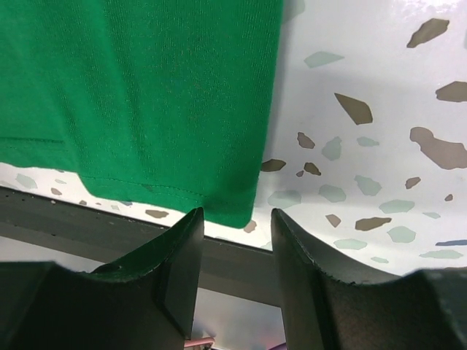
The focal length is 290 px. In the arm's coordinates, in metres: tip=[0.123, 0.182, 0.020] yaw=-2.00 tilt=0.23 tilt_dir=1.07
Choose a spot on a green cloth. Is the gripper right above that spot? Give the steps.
Green cloth: at (141, 96)
Going straight down, the gripper lands at: (238, 206)
Gap right in the picture ≈ -0.040 m
Gap up in the picture ≈ 0.060 m
Picture right, in the arm's axes = (cos(yaw), sin(yaw)) = (cos(-2.00), sin(-2.00)) = (-0.416, -0.909)
Picture up, in the arm's axes = (-sin(yaw), cos(yaw)) = (0.909, -0.416)
Move = gap right × picture right + gap up × picture up = -0.040 × (-0.416, -0.909) + 0.060 × (0.909, -0.416) = (0.071, 0.011) m
Target = tip + move = (0.123, 0.182) + (0.071, 0.011) = (0.194, 0.193) m
Distance to move = √(0.071² + 0.011²) = 0.072 m
Lined up (within 0.02 m)? 0.072 ≥ 0.02, so no
